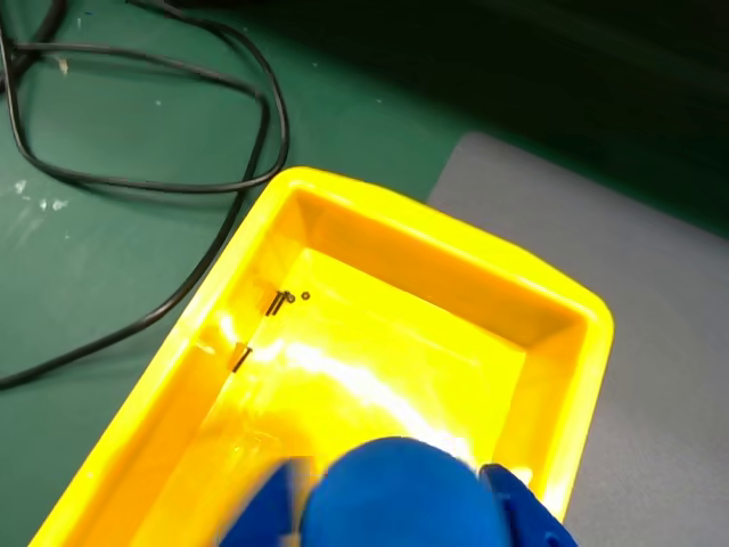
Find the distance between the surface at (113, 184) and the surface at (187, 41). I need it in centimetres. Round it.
12cm
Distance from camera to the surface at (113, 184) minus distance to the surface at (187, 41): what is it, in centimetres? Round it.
-5cm
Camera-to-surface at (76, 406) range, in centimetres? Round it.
19cm
